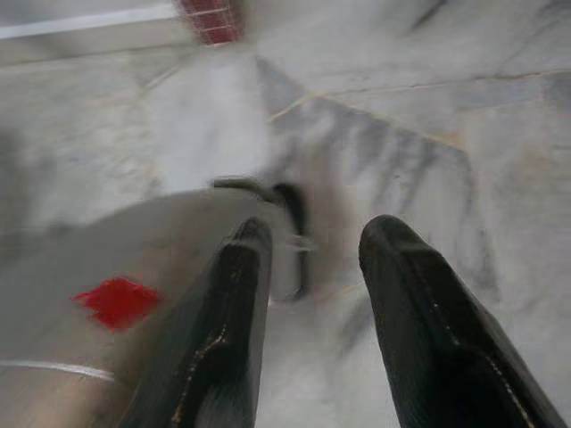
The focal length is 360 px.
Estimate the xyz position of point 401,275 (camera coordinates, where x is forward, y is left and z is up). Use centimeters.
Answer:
(7.1, -2.3, -1.3)

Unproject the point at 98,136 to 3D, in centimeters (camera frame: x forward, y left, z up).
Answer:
(64.6, 33.1, 12.8)

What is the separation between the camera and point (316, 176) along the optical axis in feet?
2.092

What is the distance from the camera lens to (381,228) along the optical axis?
0.093m

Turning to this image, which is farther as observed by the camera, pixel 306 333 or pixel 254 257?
pixel 306 333

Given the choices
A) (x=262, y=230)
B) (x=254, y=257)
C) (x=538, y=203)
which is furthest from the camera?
(x=538, y=203)

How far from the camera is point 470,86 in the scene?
63.0 cm

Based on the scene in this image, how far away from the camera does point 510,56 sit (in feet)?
2.060

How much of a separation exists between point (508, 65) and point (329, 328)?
1.820 ft

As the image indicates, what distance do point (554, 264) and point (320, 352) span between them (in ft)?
1.434

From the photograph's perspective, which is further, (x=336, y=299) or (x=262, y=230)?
(x=336, y=299)

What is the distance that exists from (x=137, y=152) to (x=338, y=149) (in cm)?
35.5

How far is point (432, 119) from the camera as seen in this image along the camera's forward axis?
24.91 inches

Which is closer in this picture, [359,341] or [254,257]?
[254,257]

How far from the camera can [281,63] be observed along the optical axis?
2.073 feet

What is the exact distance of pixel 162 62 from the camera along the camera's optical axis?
636mm

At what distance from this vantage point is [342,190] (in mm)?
638

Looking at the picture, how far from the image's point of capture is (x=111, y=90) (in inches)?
25.27

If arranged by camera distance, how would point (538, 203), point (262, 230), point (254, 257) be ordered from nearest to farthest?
point (254, 257) → point (262, 230) → point (538, 203)

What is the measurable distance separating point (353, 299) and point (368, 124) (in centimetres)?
30.7

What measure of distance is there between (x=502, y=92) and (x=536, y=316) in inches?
15.61

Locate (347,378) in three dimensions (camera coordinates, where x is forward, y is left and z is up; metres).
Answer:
(0.632, -0.111, -0.298)

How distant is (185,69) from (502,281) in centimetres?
66.9
